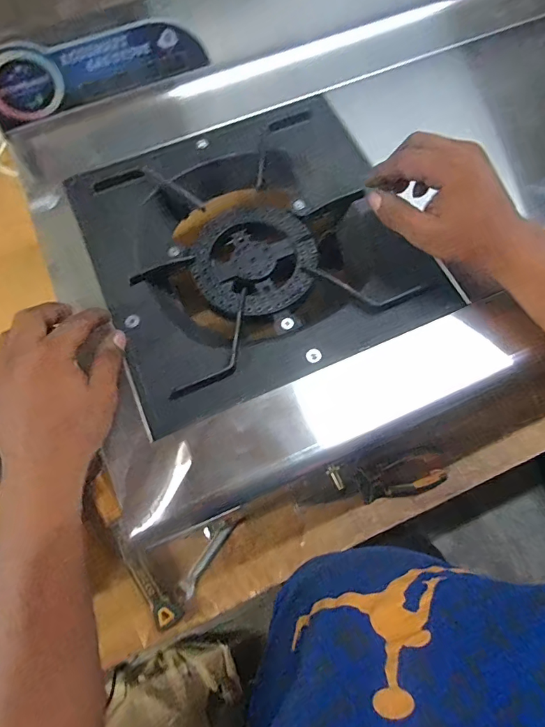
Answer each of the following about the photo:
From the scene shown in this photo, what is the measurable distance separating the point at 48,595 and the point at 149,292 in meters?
0.25

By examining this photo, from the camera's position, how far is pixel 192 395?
370mm

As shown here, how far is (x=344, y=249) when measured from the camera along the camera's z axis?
1.466ft

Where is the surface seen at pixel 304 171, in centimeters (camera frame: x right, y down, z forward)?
(3.4, -20.7, 47.2)

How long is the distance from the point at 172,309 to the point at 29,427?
0.16 metres

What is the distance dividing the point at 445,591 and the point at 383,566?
15.1cm

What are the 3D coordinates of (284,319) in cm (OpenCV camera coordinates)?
(1.2, -4.3, 42.9)

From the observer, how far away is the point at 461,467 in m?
0.62

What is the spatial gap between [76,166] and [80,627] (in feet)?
1.52

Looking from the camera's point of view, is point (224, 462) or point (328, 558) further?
point (328, 558)

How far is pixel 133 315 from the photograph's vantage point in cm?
39.7

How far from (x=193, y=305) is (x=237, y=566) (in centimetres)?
37.0

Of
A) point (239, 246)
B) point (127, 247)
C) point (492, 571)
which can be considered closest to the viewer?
point (127, 247)

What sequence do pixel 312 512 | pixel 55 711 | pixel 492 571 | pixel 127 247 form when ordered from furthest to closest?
pixel 492 571 > pixel 312 512 > pixel 127 247 > pixel 55 711

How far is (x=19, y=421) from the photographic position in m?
0.30

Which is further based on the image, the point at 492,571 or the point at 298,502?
the point at 492,571

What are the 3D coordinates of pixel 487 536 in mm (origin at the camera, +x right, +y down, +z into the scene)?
(646, 520, 1313)

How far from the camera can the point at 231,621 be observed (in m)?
1.18

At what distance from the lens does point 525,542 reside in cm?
131.0

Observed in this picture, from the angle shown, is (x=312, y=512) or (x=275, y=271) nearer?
(x=275, y=271)

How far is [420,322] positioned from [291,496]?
1.112ft

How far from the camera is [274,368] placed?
378mm

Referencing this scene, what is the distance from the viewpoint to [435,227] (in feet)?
1.14
